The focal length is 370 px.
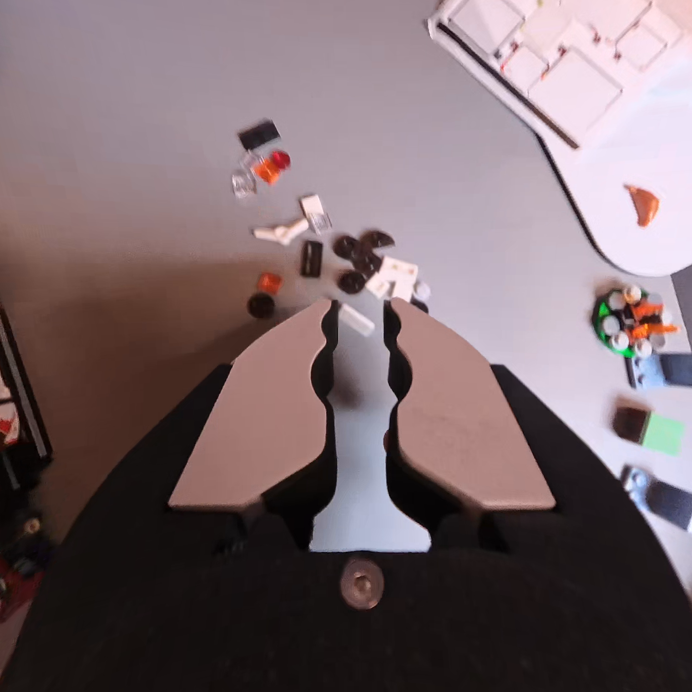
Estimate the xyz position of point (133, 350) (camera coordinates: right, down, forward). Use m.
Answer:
(-0.090, 0.001, 0.162)

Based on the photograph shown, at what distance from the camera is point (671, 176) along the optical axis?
0.161m

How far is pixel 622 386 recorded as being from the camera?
165 millimetres

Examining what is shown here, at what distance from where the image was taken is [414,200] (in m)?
0.164

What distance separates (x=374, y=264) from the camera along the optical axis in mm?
162

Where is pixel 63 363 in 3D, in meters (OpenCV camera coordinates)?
(-0.119, 0.007, 0.162)

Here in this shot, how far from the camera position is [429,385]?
0.088 meters

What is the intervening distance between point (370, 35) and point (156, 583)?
0.702 ft

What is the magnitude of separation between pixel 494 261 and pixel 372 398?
0.084 meters

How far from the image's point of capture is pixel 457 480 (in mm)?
67

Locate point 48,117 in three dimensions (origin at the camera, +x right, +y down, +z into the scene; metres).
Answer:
(-0.129, -0.101, 0.162)

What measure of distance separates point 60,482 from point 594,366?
23.8 centimetres

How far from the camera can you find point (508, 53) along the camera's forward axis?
0.160 m

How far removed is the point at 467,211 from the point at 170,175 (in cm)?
13.5

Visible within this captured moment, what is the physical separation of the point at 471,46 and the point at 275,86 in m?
0.094

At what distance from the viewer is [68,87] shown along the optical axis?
6.38 inches

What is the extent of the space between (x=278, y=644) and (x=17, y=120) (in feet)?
0.728

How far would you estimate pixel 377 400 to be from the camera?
0.164m
